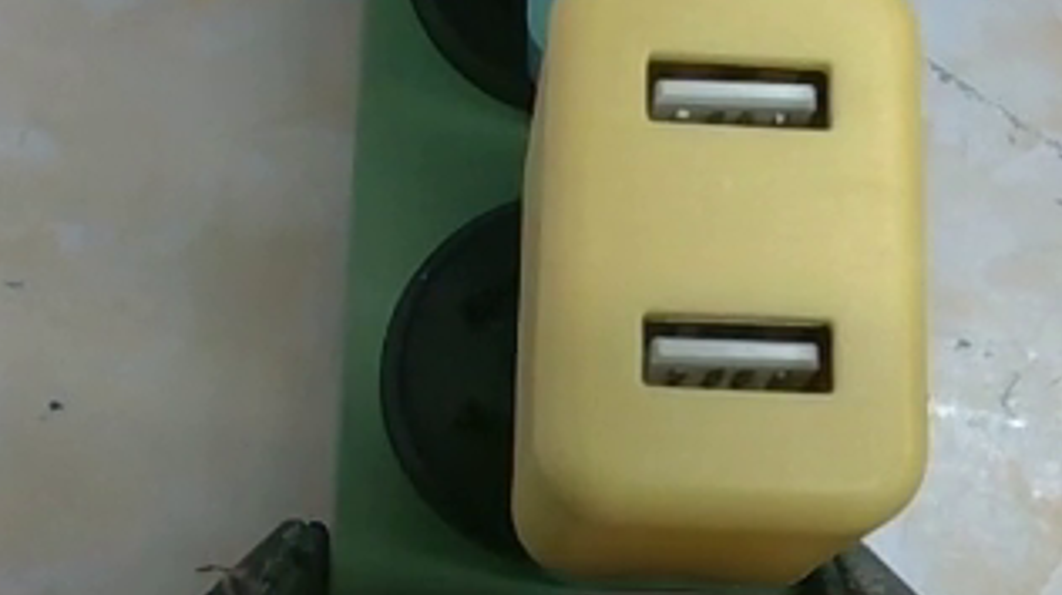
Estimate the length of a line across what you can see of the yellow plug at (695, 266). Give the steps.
Real span ≈ 2.6 cm
Edges: (522, 259), (921, 277)
Apparent span = √((921 − 522)² + (277 − 259)²) = 399 px
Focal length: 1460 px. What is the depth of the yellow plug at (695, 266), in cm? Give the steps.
Depth = focal length × real span ÷ apparent span = 1460 × 2.6 ÷ 399 = 9.5 cm
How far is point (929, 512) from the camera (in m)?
0.178
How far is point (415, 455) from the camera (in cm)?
13.6
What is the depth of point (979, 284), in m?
0.187
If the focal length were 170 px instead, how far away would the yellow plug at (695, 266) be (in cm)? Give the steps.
Depth = focal length × real span ÷ apparent span = 170 × 2.6 ÷ 399 = 1.1 cm
